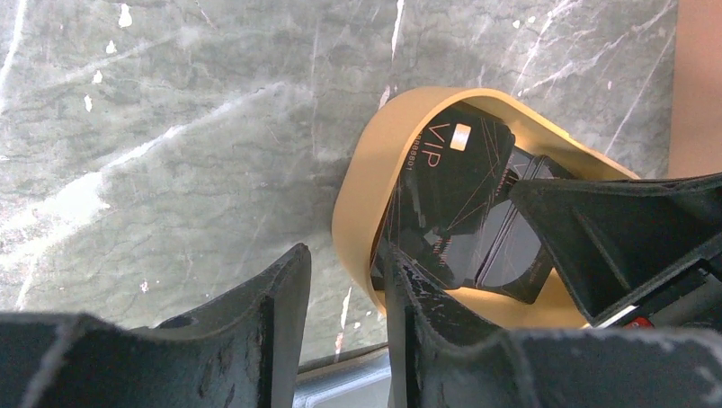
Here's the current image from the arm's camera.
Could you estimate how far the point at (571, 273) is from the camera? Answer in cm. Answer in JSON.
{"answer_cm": 17.9}
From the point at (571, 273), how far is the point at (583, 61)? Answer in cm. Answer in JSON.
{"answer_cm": 13.0}
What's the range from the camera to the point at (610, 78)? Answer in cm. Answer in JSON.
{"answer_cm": 24.2}
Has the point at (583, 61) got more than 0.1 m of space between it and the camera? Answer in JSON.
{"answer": true}
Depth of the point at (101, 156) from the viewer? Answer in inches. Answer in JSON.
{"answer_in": 5.2}
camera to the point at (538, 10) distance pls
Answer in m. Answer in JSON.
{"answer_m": 0.200}
